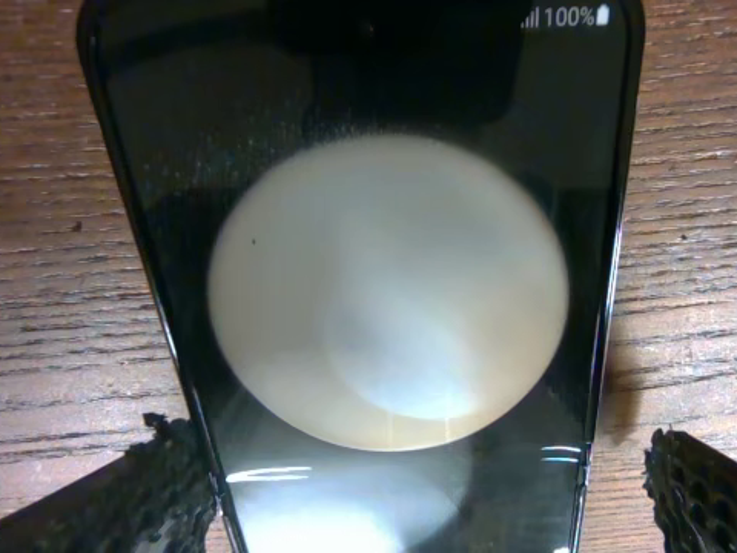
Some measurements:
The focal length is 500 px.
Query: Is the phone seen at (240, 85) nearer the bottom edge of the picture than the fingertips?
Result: no
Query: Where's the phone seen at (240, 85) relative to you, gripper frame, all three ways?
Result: left 1.0 in / up 2.6 in / back 0.0 in
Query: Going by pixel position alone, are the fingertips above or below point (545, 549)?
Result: above
